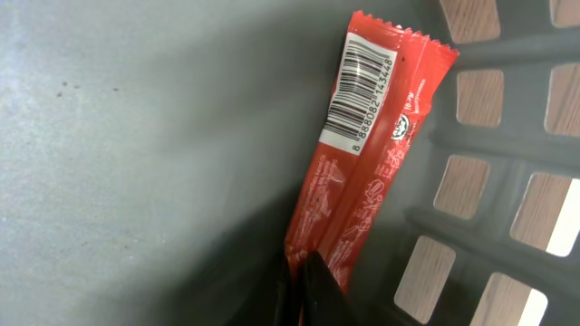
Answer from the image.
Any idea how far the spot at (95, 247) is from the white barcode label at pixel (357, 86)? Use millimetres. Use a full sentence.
From the spot at (95, 247) to the white barcode label at pixel (357, 86) it is 82mm.
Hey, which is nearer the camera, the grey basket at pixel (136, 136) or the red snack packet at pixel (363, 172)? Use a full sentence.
Of the two, the grey basket at pixel (136, 136) and the red snack packet at pixel (363, 172), the one nearest the camera is the grey basket.
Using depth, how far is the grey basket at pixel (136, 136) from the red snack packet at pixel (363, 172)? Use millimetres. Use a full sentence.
From the grey basket at pixel (136, 136) to the red snack packet at pixel (363, 172) it is 65mm.
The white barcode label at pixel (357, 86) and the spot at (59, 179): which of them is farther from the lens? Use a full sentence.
When the white barcode label at pixel (357, 86) and the spot at (59, 179) are compared by camera distance, the farther is the white barcode label at pixel (357, 86).
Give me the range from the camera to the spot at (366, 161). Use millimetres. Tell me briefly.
The scene depth at the spot at (366, 161) is 92mm.
